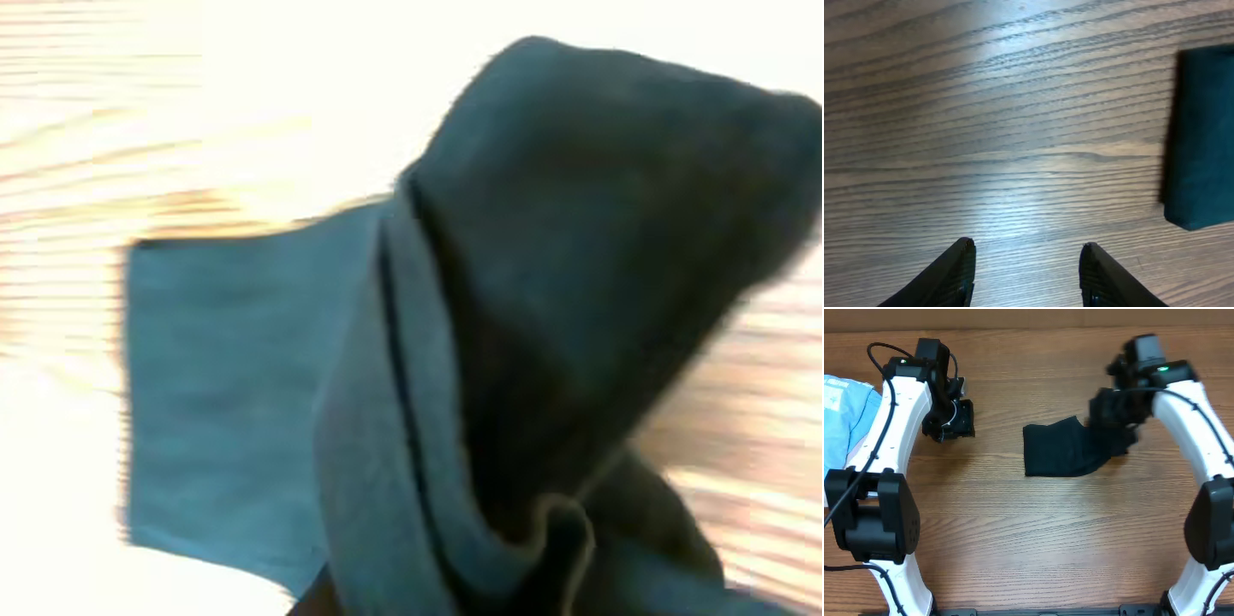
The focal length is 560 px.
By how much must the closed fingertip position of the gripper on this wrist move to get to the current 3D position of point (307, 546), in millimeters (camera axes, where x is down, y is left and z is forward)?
(70, 46, 148)

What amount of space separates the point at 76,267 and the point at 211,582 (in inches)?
6.47

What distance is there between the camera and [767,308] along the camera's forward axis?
0.18 metres

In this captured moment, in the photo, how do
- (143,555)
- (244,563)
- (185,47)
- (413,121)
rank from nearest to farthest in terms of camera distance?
(413,121) < (185,47) < (244,563) < (143,555)

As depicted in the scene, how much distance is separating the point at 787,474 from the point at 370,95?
197mm

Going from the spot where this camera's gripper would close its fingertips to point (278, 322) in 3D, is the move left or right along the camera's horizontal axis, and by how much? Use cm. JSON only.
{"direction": "left", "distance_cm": 5.6}

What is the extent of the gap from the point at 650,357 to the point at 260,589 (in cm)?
20.3

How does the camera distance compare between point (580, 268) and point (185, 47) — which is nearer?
point (580, 268)

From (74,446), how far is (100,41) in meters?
0.20

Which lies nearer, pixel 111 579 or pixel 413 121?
pixel 413 121

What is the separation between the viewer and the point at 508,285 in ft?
0.57

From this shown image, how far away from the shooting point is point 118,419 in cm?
27.0

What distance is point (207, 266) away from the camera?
241 millimetres

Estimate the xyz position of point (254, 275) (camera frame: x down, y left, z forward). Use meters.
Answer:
(-0.013, 0.066, 0.234)

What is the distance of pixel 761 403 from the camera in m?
0.18

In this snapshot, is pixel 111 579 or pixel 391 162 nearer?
pixel 391 162

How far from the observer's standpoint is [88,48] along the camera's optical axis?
24.3 centimetres

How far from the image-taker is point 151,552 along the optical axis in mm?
276

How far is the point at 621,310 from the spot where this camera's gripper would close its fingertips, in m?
0.11

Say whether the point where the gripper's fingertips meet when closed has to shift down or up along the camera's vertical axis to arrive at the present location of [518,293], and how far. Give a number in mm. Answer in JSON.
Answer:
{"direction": "up", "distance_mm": 39}

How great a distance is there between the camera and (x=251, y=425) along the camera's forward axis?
0.24m

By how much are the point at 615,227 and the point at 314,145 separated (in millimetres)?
117

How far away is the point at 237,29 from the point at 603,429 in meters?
0.20

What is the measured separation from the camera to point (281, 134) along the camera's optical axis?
0.22m

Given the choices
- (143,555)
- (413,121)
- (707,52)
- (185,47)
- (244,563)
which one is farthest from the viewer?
(143,555)

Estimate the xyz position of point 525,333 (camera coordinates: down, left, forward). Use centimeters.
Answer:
(0.8, -3.5, 17.1)

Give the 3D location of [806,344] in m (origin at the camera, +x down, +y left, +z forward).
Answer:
(0.012, -0.127, 0.176)
